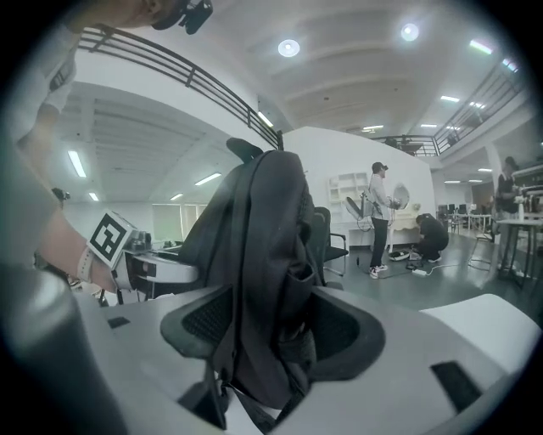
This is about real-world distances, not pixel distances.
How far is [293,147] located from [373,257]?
10.434ft

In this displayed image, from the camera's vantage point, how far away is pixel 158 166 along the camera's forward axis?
2264 mm

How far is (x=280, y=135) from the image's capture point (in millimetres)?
3399

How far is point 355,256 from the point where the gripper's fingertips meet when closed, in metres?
2.96

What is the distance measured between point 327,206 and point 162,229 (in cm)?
601.6

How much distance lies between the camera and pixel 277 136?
3.35m

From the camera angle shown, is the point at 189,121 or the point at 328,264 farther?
the point at 328,264

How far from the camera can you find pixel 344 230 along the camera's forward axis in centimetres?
252.6

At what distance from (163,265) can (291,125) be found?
14.944ft

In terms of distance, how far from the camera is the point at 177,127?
1.43 m

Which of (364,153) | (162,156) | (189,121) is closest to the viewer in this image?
(189,121)

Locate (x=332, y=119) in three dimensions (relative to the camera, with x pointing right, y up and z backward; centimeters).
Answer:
(272.9, 441.6, -475.3)

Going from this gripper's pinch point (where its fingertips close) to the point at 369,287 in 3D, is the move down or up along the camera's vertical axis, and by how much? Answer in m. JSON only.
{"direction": "down", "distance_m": 0.840}

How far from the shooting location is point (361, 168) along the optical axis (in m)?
2.53

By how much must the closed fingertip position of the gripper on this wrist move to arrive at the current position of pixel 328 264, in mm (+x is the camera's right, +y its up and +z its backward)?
(1036, -844, -2049)

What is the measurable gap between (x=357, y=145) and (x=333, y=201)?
1.55m

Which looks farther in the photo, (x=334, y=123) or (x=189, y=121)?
(x=334, y=123)

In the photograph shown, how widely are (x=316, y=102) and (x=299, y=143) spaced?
2.75 meters

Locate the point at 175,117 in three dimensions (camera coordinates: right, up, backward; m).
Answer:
(-1.187, 1.195, -1.105)

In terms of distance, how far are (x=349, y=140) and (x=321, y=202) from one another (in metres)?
1.75

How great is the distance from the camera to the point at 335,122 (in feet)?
16.21

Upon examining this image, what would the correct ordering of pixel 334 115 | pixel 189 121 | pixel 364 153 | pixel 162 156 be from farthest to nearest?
pixel 334 115, pixel 364 153, pixel 162 156, pixel 189 121

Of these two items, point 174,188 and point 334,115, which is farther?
point 334,115

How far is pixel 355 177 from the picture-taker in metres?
2.58

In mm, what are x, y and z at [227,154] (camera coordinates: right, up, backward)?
(-921, 1265, -2411)

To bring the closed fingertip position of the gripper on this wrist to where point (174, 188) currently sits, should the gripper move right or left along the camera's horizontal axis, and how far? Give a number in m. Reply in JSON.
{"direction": "left", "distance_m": 3.164}

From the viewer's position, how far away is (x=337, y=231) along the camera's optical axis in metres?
2.58
